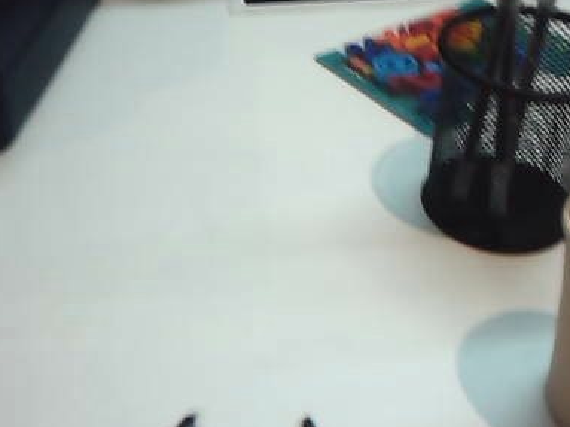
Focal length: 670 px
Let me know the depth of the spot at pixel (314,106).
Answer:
Around 455 millimeters
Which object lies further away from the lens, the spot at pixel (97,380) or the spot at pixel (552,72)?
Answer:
The spot at pixel (552,72)
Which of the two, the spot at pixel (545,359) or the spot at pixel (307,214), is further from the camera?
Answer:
The spot at pixel (307,214)
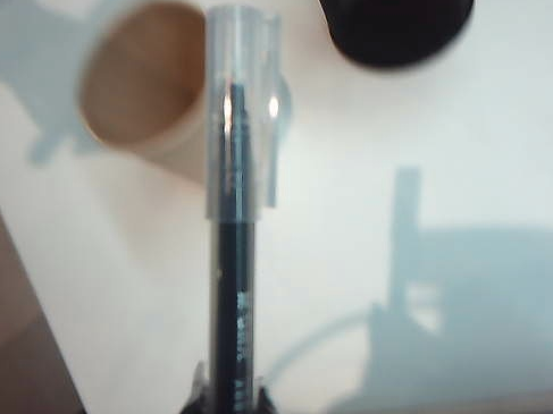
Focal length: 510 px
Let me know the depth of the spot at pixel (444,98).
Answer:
Around 279 millimeters
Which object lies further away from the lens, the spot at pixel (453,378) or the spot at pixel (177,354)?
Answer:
The spot at pixel (177,354)
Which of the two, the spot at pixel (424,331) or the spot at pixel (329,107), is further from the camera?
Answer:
The spot at pixel (329,107)
